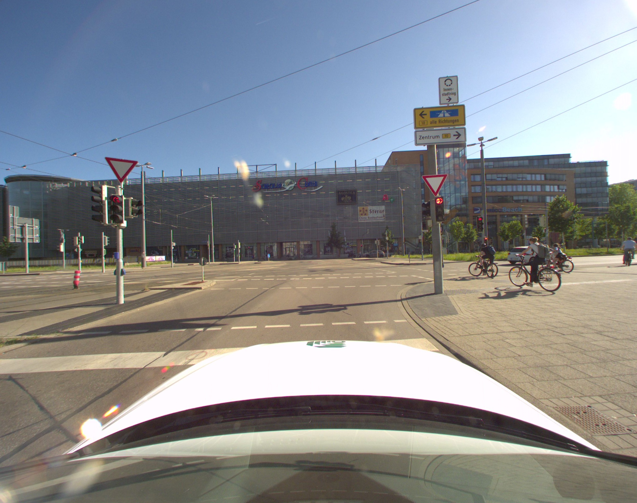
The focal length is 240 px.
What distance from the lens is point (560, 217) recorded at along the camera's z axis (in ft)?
84.1

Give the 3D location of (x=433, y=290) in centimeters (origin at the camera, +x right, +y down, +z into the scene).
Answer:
(390, 141, 843)

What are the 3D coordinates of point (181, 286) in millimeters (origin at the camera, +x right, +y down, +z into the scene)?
(-5822, 1505, 9827)

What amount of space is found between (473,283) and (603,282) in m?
3.86

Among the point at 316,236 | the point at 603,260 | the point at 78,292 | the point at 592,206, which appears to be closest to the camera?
the point at 78,292

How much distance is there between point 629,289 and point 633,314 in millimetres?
3668

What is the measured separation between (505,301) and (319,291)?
5683 mm

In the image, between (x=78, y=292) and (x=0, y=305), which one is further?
(x=78, y=292)

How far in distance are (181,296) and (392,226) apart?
193 feet

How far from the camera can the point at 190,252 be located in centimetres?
6522

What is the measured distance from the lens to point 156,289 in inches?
378

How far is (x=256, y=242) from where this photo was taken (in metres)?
63.7

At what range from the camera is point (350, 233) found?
62.4 m

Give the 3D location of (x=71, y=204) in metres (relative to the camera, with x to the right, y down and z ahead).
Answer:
(-71.72, -12.81, 67.91)

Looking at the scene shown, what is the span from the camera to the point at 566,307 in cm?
536

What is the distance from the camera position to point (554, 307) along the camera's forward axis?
17.7 feet

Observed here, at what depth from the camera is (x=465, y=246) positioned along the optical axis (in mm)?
66393

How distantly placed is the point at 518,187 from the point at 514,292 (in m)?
79.9

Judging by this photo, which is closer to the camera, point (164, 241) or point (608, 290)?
point (608, 290)

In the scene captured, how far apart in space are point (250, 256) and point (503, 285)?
202 feet

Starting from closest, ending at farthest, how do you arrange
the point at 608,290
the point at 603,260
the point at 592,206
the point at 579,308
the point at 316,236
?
the point at 579,308
the point at 608,290
the point at 603,260
the point at 316,236
the point at 592,206

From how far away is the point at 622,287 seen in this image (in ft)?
23.9

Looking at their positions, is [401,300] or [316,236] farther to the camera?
[316,236]
